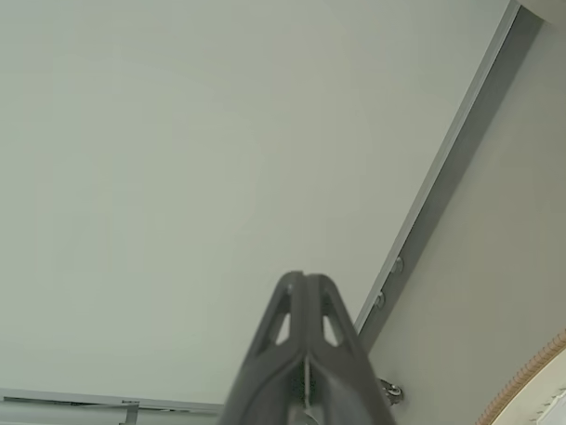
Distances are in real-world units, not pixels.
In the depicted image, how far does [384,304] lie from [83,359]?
0.648m

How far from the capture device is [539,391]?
426 millimetres

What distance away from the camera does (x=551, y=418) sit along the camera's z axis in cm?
43.3

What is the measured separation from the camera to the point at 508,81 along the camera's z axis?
2.576 feet

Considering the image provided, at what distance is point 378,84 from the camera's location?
2.371ft

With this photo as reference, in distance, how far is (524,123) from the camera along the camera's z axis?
0.725m

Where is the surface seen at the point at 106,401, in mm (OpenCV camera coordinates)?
(-382, 404, 940)

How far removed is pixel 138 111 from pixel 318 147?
27.5 centimetres

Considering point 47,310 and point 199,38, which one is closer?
point 199,38

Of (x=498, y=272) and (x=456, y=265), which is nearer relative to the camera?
(x=498, y=272)

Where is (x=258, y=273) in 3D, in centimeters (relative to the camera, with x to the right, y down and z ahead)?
(-4.4, 11.4, 85.2)

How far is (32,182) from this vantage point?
27.76 inches

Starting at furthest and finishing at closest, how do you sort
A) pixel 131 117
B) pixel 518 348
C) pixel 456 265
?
pixel 456 265
pixel 131 117
pixel 518 348

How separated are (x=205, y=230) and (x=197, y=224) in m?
0.018

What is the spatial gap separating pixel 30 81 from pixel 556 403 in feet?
2.462

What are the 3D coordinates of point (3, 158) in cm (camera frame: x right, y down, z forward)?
(-40.5, -7.8, 68.1)

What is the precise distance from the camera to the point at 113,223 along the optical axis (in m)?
0.758

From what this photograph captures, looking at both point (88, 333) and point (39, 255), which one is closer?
point (39, 255)

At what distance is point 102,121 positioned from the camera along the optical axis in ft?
2.255

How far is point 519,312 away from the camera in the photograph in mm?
641

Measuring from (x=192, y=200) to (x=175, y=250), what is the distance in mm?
101

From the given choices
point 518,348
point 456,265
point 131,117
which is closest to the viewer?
point 518,348

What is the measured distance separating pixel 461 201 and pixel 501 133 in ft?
0.434
